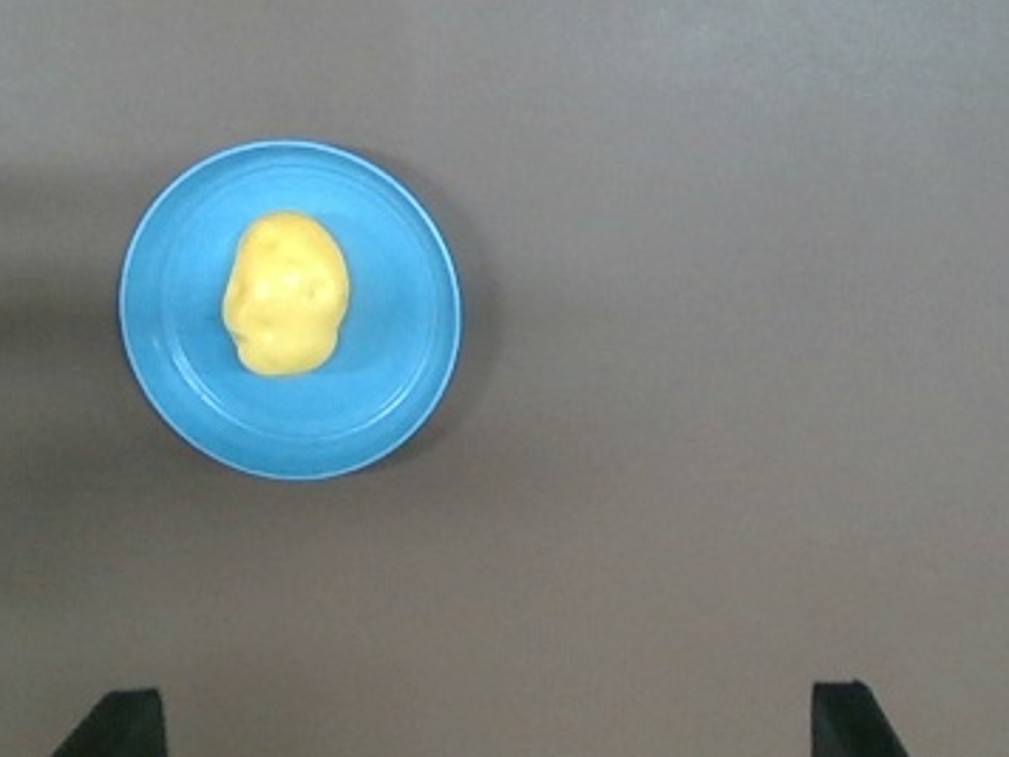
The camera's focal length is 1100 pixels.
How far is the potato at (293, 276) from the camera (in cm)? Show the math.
Physical size ≈ 9.3 cm
Opposite edges: (265, 376), (311, 215)
Apparent size = √((311 − 265)² + (376 − 215)²) = 167 px
Distance = focal length × physical size / apparent size = 1100 × 9.3 / 167 = 61.3 cm
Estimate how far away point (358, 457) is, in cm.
63.8
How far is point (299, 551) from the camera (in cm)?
67.2
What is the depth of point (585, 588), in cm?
67.0
